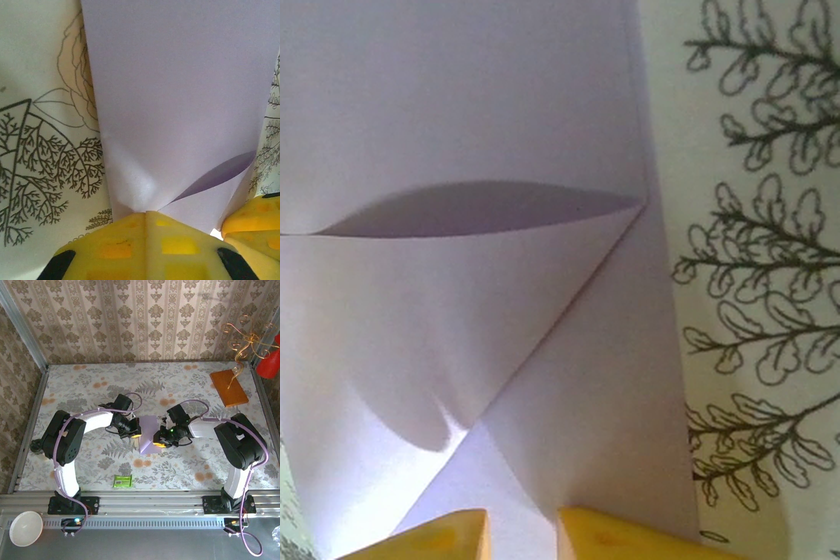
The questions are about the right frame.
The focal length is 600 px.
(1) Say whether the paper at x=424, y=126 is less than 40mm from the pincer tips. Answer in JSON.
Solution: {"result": false}
